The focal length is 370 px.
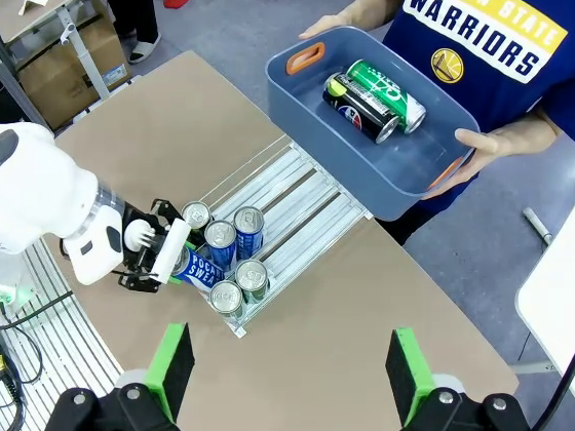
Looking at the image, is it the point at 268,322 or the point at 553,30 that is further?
the point at 268,322

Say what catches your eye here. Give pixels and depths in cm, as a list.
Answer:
- blue bin (408, 166): 54.4 cm
- black can (360, 111): 51.8 cm
- green can (388, 93): 51.8 cm

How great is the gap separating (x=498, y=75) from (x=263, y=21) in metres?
2.086

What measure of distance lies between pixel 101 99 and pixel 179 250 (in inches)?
72.60

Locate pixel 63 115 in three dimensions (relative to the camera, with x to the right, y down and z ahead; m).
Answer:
(-1.285, -0.591, 1.808)

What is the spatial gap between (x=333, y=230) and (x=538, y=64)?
50.4 cm

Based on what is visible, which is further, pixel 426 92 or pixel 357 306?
pixel 357 306

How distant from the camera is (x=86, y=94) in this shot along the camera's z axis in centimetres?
182.2

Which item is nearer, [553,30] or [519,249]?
[553,30]

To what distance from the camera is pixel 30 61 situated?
1562mm

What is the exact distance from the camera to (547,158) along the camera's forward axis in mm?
2003

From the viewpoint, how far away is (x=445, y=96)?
487mm

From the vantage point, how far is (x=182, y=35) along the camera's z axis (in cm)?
214.3

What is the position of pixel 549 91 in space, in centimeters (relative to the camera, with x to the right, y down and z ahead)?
(43.5, -21.1, 48.2)

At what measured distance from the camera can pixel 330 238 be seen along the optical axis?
752 millimetres

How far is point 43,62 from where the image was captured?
157.5 cm

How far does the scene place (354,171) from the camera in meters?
0.489

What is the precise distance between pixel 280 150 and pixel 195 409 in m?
0.579
